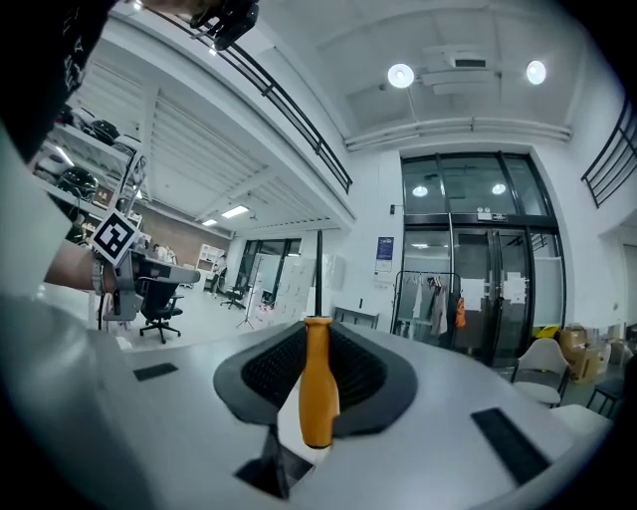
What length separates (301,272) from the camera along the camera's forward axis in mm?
3066

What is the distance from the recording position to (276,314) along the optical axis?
10.236 ft

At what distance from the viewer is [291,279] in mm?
3160

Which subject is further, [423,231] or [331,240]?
[331,240]

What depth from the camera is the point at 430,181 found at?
108.57 inches

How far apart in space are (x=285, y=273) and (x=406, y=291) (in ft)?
8.195

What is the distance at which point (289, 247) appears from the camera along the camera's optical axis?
468.0 cm

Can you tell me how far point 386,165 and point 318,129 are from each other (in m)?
1.751

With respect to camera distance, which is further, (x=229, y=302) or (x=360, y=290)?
(x=229, y=302)

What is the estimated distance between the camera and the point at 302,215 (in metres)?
3.615

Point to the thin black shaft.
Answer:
(318, 274)

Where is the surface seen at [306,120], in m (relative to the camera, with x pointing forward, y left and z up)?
(2.094, 0.224, 2.233)

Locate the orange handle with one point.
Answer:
(318, 383)

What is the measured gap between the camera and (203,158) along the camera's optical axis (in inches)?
74.29

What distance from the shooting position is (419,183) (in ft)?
9.478

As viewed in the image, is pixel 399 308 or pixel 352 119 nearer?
pixel 399 308

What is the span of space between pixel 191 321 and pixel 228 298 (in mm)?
2772

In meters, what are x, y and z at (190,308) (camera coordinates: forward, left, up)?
(2.940, 3.193, -1.428)

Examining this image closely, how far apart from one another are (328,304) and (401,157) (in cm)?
390.3
